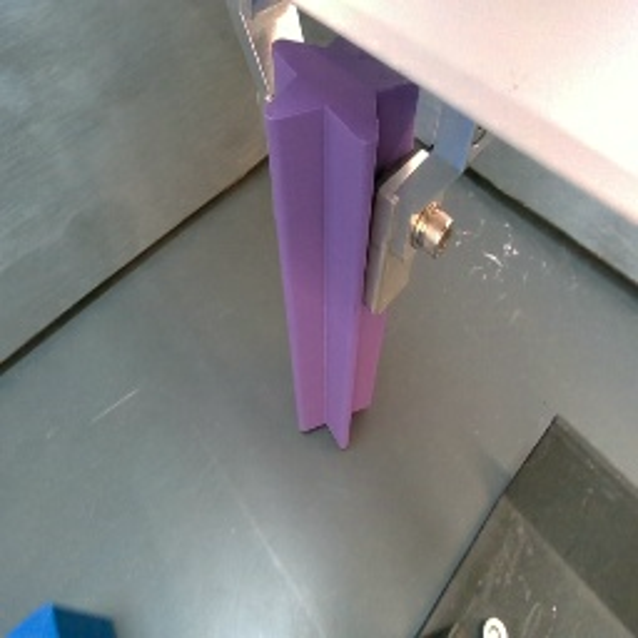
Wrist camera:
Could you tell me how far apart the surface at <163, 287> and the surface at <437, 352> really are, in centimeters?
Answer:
19.0 centimeters or so.
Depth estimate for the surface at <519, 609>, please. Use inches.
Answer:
It's roughly 7.0 inches from the lens.
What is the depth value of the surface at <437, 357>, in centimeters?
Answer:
About 24.3 centimeters from the camera.
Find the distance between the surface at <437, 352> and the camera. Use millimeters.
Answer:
Roughly 245 millimeters.
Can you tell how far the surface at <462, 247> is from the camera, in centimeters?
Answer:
28.1 centimeters or so.
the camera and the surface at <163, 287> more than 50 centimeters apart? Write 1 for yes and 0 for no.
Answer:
0
